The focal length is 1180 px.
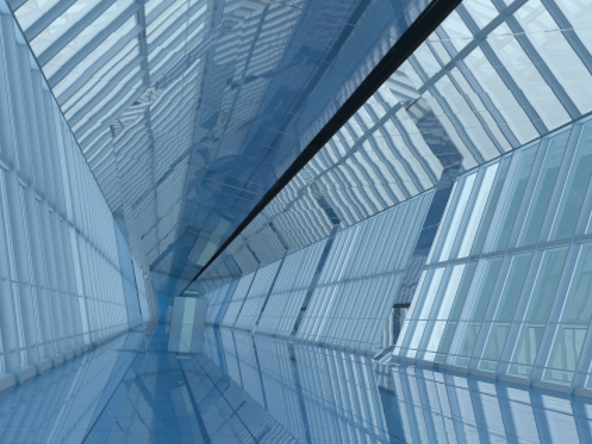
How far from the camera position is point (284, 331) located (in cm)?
5958

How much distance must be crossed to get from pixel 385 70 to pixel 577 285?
21.7 m

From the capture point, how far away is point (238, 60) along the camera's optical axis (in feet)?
51.1

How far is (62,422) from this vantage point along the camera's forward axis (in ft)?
28.2

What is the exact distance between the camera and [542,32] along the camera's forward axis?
12598 mm

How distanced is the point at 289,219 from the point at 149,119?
1698 cm

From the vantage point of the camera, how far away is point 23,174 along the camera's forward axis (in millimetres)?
16528

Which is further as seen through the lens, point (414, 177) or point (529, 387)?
point (414, 177)

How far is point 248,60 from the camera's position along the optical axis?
50.6 feet

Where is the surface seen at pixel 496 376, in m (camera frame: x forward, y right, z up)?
(21.02, 3.40, -2.51)

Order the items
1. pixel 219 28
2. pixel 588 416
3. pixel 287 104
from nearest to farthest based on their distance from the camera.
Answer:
pixel 588 416
pixel 219 28
pixel 287 104

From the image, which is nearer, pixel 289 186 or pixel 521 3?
pixel 521 3

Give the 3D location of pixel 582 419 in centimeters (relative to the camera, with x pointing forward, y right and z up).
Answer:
(1183, 274, -182)

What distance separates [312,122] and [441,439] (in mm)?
10102

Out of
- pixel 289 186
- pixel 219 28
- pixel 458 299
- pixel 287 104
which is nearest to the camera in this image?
pixel 219 28

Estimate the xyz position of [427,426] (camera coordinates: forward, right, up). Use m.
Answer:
(9.94, 1.05, -1.54)

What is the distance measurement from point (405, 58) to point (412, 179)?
55.6 feet

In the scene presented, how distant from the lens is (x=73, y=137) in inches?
987

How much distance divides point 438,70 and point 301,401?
430 centimetres

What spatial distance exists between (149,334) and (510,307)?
43.3ft

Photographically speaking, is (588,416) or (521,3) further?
(588,416)

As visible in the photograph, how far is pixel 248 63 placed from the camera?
1559 cm

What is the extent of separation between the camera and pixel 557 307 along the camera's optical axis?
19193 millimetres
